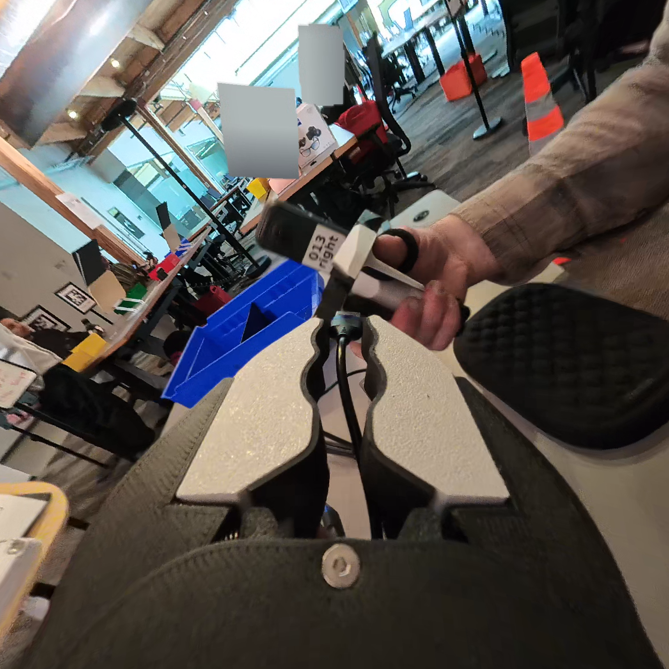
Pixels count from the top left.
Query: Relative to the camera, is the spot at pixel x=350, y=530 nearer than the spot at pixel x=392, y=2?
Result: Yep.
Query: Can you tell how far the spot at pixel x=366, y=119 is from the camera? Give it in feet. Round it. Number only.
Result: 7
Query: farther from camera: the spot at pixel x=6, y=41 or the spot at pixel x=295, y=627?
Result: spot at pixel x=6, y=41
Query: Does the spot at pixel x=521, y=53 appear closer to the camera than the spot at pixel x=436, y=162 in this picture?
Result: Yep.
Query: Please determine how far apart the spot at pixel x=6, y=41 and the spot at pixel x=350, y=530 are. Give it in feet. Round it. Number only.
Result: 15
